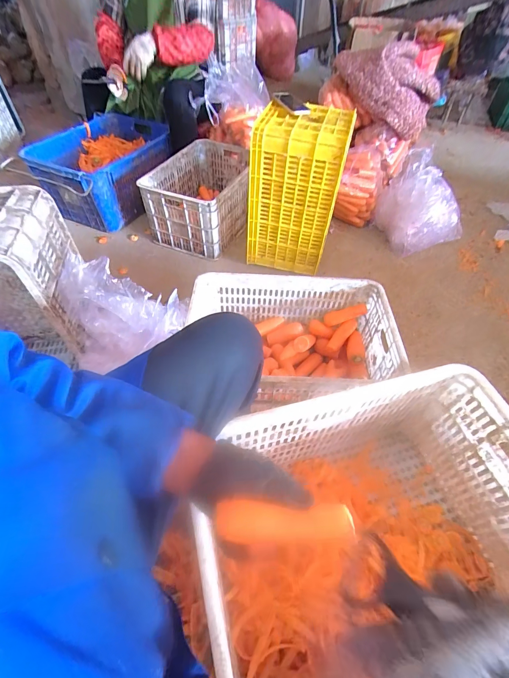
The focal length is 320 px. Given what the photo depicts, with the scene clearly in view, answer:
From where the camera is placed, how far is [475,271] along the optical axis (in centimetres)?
139.9

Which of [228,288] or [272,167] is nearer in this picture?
[228,288]

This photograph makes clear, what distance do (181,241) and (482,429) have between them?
1.22 meters

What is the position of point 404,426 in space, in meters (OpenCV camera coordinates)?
(0.416, 0.244, 0.892)

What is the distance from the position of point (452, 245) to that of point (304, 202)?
823 millimetres

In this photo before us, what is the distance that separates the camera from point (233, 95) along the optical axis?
4.421ft

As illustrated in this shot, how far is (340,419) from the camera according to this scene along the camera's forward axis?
27.57 inches

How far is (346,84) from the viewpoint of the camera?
1.52 metres

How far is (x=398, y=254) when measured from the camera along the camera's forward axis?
1395mm

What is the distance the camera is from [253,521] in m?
0.31

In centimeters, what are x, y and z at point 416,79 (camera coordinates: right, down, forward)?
(75.8, -121.0, 149.7)

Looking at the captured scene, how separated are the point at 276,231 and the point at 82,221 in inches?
37.45

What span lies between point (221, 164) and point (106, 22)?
3.079 ft

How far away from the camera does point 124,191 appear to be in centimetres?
141.2

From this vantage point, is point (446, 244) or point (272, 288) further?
point (446, 244)

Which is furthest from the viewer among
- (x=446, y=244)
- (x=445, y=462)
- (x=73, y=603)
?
(x=446, y=244)

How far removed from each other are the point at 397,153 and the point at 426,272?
69.4cm

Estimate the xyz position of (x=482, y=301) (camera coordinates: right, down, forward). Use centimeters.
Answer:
(90.3, -15.0, 127.3)

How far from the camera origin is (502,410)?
0.63 m

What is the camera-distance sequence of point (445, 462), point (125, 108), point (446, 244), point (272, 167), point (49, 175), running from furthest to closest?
point (125, 108) > point (446, 244) > point (49, 175) > point (272, 167) > point (445, 462)

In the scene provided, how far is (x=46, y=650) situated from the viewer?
0.17 m

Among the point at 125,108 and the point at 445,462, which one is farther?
the point at 125,108

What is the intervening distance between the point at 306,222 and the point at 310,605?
1.08 m
